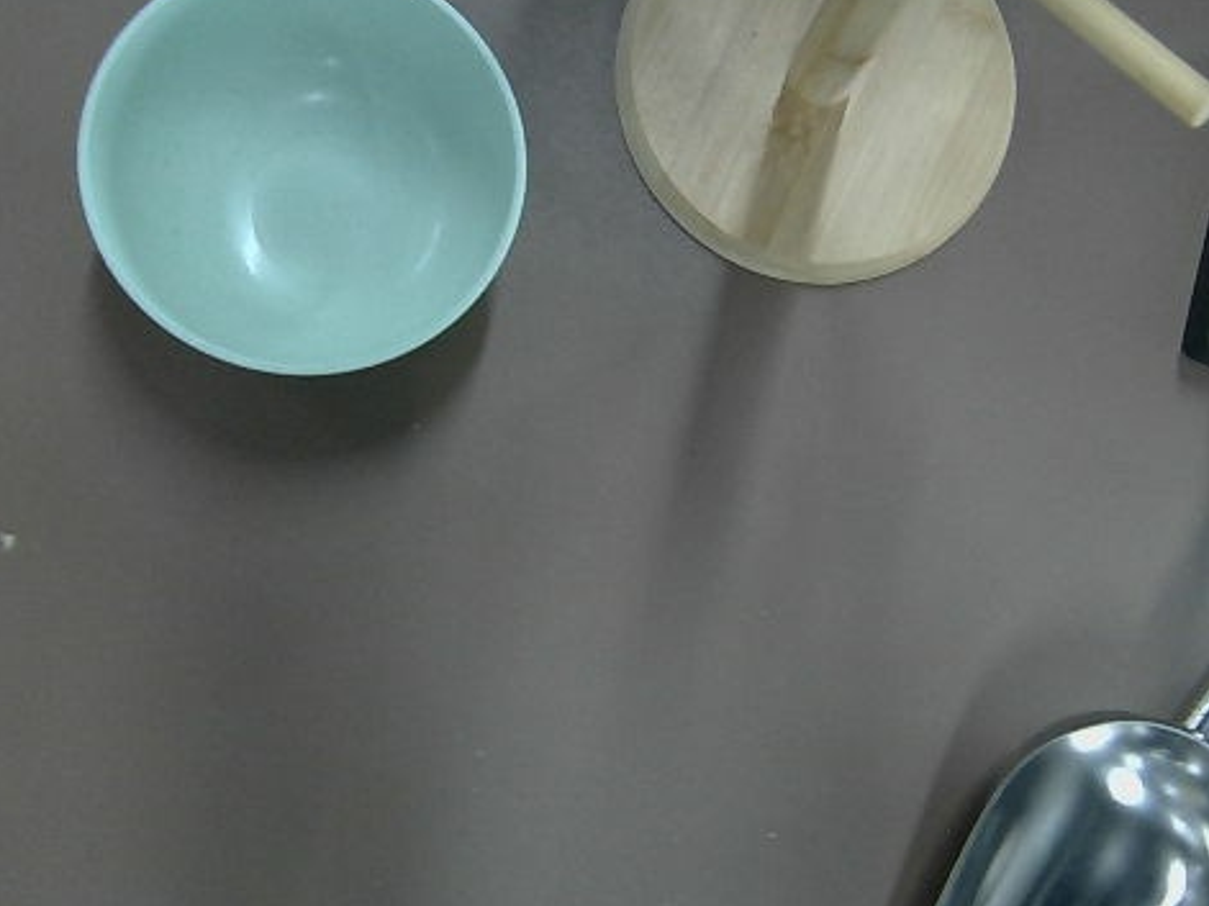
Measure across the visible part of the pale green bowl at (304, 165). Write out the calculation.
Real size ≈ 13.3 cm
Opposite edges: (150, 314), (453, 11)
Apparent size = √((453 - 150)² + (314 - 11)²) = 429 px
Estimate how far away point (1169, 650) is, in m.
0.438
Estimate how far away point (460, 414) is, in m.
0.418
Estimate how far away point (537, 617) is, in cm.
41.4
